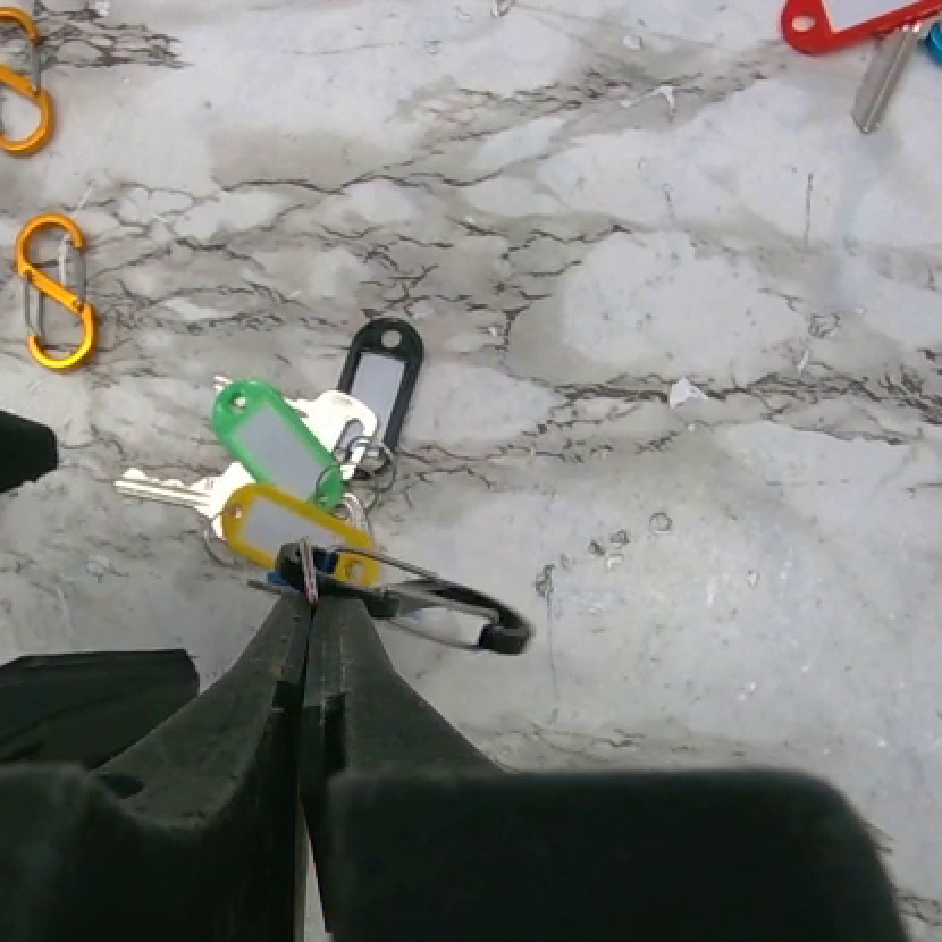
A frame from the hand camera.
> If the green tag at 259,430 tows the orange clip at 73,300 behind it, which way is the pair heading in the image, left or right? Return JSON.
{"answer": "right"}
> In a vertically flipped version of this photo, is the orange clip on the right or left? Return JSON.
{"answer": "left"}
> Moving sideways at a steady speed, the green tag at 259,430 would exit the picture slowest by heading which way, right or left? Return JSON.
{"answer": "right"}
